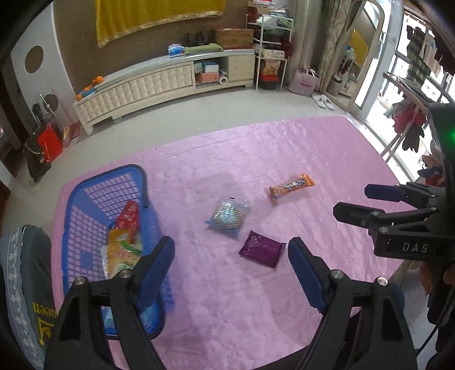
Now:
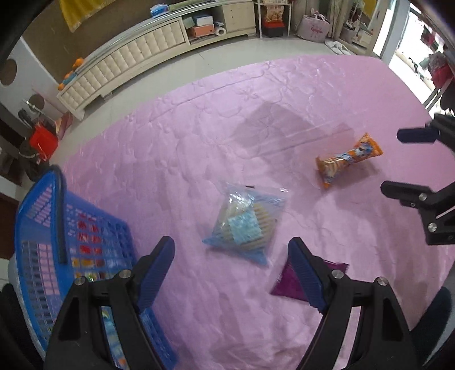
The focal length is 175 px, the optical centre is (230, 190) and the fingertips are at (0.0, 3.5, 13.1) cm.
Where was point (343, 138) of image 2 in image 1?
[290, 176]
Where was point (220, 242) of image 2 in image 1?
[214, 223]
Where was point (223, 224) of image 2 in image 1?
[216, 215]
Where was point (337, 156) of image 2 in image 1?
[282, 185]
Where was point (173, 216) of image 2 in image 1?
[188, 210]
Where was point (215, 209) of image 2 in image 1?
[212, 208]
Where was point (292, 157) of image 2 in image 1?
[257, 186]
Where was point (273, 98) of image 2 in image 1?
[251, 151]
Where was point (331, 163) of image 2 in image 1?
[277, 189]
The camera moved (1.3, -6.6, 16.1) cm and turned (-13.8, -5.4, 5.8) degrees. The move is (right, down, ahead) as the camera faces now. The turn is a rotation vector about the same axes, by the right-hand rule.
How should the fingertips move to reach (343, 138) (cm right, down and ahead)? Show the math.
Same point in image 1: (290, 176)
Lens distortion: too large to triangulate
Depth ≈ 19.5 cm
Right of the camera ≈ 15.5 cm
Down from the camera ≈ -7.2 cm
From the fingertips = (right, down, depth) - fingertips = (15.5, -7.2, 19.5) - (0.0, 3.5, 13.1) = (15.5, -10.7, 6.4) cm
Between the fingers? no
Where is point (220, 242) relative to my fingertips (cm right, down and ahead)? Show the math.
Same point in image 1: (214, 223)
Lens distortion: small
With the camera's turn undone = (214, 223) rotated by (13.8, 5.4, -5.8) degrees = (232, 181)
Parallax in y = 181 - 242 = -61 px
Pixels from centre = 181 - 190 = -9 px
Depth = (focal length · move down - pixels from centre · move ahead) / parallax = (175 · (-6.6) - (-9) · 16.1) / (-61) = (-1155 - (-144.9)) / (-61) = -1010.1 / (-61) = 16.6 cm
Right of the camera ≈ -0.9 cm
Down from the camera ≈ 5.2 cm
From the fingertips = (right, down, depth) - fingertips = (-0.9, 5.2, 16.6) - (0.0, 3.5, 13.1) = (-0.9, 1.7, 3.5) cm
Between the fingers? no
